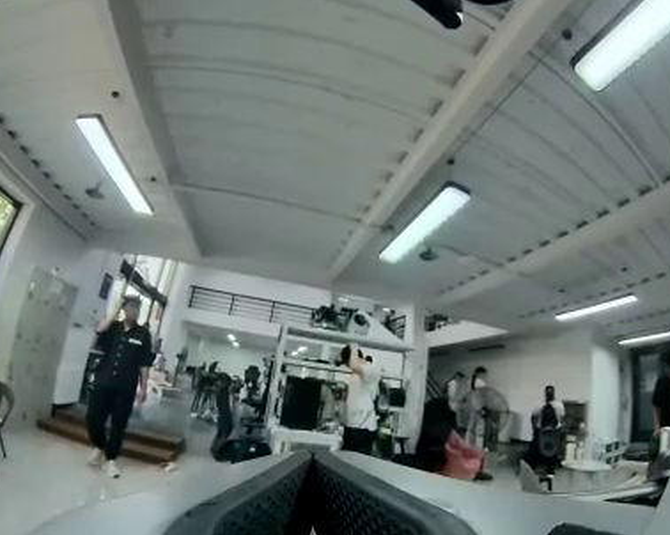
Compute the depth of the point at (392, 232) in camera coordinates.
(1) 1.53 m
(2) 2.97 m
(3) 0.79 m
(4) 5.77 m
(2) 2.97 m
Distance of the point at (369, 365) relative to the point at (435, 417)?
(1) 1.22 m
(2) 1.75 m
(1) 1.22 m
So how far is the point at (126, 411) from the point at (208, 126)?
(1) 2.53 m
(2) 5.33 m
(1) 2.53 m
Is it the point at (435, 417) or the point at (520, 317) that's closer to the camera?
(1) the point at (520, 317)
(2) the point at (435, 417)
(2) the point at (435, 417)
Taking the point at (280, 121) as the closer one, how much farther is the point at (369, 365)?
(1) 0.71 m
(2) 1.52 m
(1) 0.71 m
